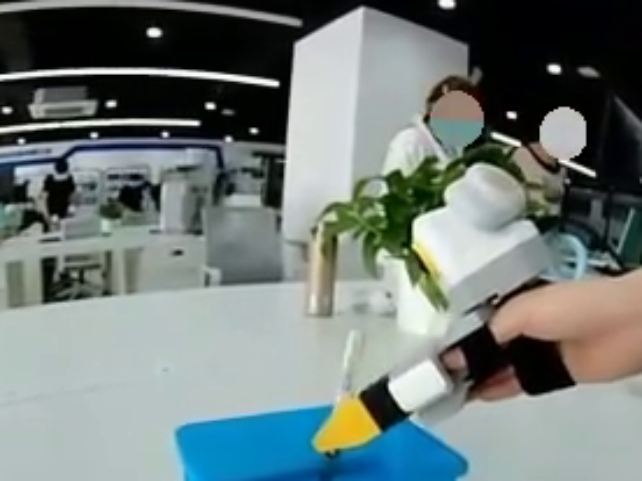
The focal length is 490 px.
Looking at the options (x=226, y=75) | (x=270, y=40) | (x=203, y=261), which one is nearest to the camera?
(x=203, y=261)

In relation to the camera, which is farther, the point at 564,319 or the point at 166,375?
the point at 166,375

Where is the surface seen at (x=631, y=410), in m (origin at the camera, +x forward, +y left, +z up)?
(0.536, -0.421, -0.196)

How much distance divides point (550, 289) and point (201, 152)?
527.0cm

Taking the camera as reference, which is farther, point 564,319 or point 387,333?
point 387,333

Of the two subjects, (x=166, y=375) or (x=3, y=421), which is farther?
(x=166, y=375)

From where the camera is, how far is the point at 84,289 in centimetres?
435.8

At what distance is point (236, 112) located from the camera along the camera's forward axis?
521.7 cm

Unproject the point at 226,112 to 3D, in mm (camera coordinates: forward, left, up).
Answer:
(5199, 995, 1445)

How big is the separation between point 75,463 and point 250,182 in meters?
5.021

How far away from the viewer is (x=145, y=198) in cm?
505.6

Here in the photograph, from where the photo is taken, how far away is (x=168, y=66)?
15.648 feet

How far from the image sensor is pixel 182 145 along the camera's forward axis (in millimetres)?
5187

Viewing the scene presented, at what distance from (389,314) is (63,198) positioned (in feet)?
15.565

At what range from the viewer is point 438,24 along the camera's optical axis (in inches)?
135.83

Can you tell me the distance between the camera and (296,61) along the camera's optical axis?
3869 millimetres

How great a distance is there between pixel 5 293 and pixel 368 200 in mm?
2215

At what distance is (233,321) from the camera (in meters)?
0.857

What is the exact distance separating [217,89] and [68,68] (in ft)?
5.257

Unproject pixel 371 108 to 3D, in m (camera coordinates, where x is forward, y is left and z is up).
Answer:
(3.254, -0.325, 0.919)

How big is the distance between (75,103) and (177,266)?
3.287 metres

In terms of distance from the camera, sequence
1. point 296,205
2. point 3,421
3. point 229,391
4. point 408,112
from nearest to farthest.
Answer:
1. point 3,421
2. point 229,391
3. point 408,112
4. point 296,205

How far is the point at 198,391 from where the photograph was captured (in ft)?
1.715
